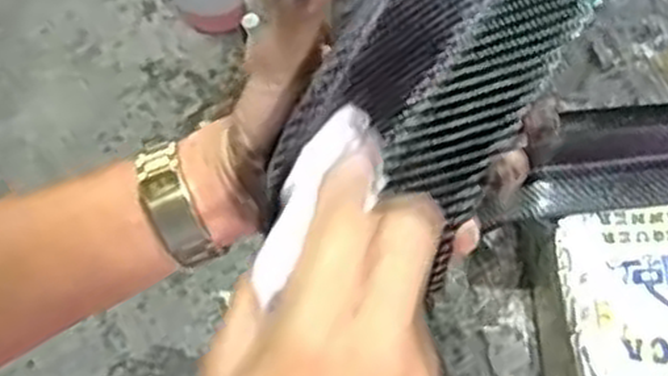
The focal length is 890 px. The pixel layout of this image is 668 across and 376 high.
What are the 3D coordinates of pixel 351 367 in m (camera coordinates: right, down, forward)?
(0.006, 0.052, 0.263)

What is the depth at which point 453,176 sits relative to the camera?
34.5 centimetres

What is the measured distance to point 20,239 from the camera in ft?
1.364

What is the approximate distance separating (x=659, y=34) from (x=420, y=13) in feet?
2.133

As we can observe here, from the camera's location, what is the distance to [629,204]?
685 millimetres

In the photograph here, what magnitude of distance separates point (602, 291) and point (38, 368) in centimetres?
110.8

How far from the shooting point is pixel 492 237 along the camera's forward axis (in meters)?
0.794

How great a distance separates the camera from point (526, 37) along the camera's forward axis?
0.339 m

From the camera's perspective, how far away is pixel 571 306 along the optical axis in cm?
65.5

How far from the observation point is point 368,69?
344mm

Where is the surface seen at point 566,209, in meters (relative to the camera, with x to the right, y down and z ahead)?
(0.183, 0.017, 0.687)

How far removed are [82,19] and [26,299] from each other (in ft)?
5.170

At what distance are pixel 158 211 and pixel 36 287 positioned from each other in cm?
6.0

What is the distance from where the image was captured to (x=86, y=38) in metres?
1.920

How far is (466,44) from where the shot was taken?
34.3 centimetres

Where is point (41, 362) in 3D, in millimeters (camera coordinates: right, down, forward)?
(-452, 274, 1529)
